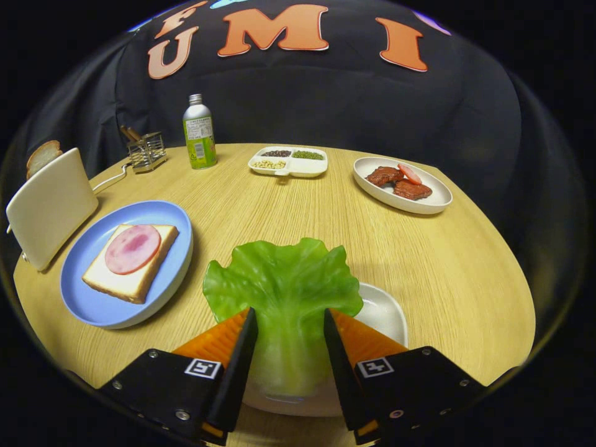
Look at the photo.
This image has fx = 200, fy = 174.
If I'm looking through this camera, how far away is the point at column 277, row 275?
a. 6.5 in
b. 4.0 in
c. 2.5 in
a
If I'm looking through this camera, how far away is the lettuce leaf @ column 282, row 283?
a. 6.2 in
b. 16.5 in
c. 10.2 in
a
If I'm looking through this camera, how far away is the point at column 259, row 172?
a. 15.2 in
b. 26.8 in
a
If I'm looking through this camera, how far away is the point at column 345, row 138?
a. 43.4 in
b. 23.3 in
b
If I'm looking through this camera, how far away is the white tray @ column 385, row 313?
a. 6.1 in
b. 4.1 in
a
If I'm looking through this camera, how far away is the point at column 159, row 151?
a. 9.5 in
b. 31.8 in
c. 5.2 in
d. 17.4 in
d
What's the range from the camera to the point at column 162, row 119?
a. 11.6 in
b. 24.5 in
b
